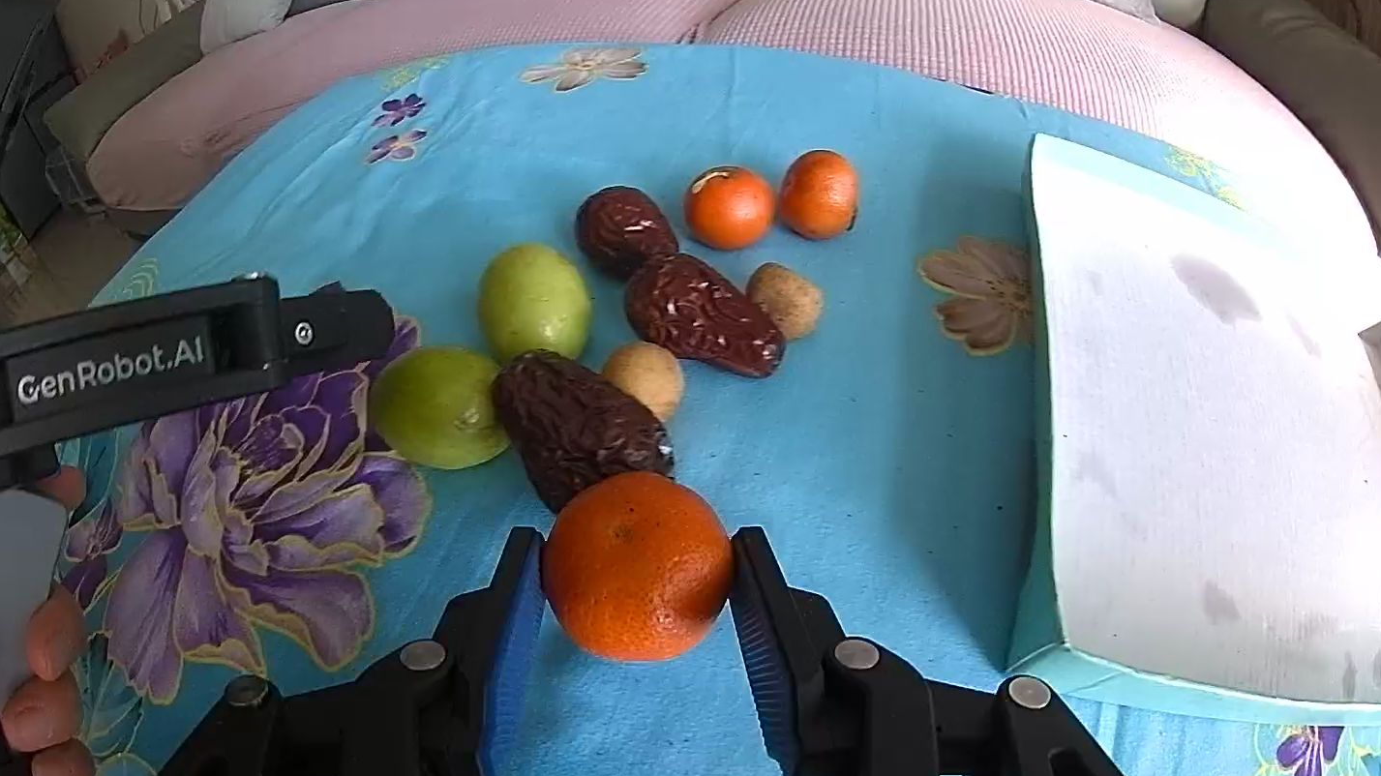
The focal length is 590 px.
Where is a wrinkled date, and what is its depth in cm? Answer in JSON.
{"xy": [577, 429], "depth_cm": 14.8}
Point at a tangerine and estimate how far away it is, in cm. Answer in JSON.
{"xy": [637, 564], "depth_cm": 10.4}
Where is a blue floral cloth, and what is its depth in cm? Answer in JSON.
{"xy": [828, 424], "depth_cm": 17.0}
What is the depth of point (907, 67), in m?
0.352
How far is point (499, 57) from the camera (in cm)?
40.5
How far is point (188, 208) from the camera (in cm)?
34.5
